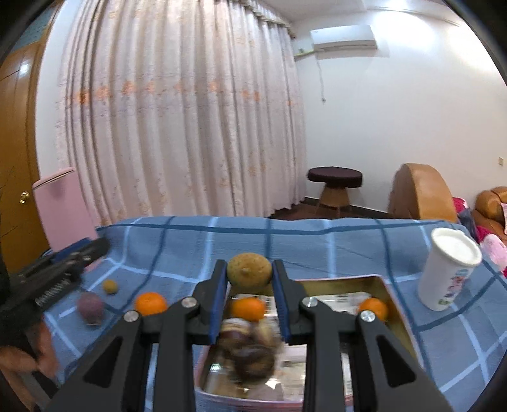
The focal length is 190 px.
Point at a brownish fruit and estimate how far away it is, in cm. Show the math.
Pixel: (249, 271)
Opposite edges: (249, 252), (249, 293)
Size in the image = 293 - 252 = 41 px
Real size ≈ 2.5 cm
Depth = focal length · real size / size in the image = 190 · 2.5 / 41 = 11.6 cm
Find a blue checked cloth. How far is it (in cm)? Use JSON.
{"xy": [164, 255], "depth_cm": 34.0}
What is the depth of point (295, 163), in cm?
225.2
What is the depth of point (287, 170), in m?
2.155
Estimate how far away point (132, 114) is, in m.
0.821
